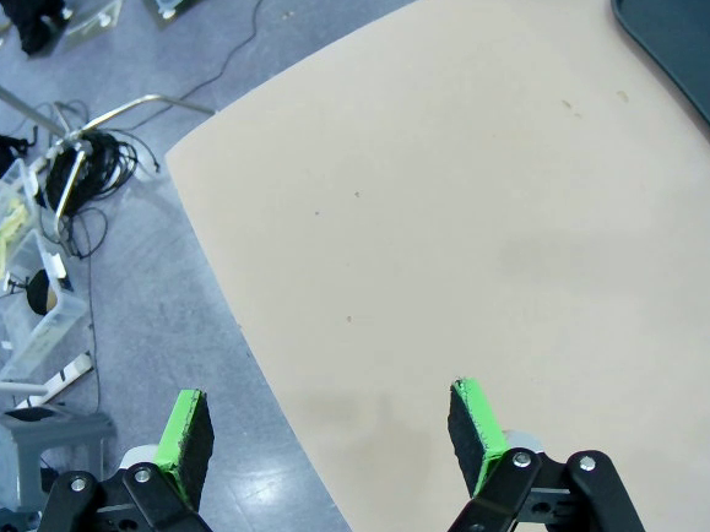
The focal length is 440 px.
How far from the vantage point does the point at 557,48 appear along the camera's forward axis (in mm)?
339

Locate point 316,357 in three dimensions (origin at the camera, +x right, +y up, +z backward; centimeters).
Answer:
(-2.8, -6.8, -32.7)

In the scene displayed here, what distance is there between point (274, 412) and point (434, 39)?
44.55 inches

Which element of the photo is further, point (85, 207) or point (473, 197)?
point (85, 207)

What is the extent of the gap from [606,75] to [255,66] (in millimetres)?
1422

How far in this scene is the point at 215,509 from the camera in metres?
1.214

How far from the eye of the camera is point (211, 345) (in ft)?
4.355

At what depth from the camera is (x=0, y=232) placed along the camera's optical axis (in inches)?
54.35

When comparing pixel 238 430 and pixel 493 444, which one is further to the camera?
pixel 238 430

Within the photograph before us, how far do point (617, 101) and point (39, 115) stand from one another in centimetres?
157.0

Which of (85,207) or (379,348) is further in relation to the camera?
(85,207)

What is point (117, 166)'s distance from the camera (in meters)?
1.529

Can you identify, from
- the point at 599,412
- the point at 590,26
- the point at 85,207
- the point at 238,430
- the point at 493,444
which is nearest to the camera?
the point at 493,444

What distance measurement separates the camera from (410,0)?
1.423 meters

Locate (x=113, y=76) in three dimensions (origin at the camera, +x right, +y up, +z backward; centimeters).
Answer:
(-107.5, 85.7, -166.7)

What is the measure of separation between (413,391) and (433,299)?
0.068 metres

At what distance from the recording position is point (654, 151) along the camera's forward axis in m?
0.304

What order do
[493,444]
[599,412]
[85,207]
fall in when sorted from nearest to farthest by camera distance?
[493,444]
[599,412]
[85,207]

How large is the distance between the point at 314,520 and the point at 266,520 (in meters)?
0.153

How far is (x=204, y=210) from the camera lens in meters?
0.371

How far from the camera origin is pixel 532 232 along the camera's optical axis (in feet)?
1.028

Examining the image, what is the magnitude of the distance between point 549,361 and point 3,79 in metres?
3.107

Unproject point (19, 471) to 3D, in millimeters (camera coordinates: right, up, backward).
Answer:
(-1006, -611, -957)
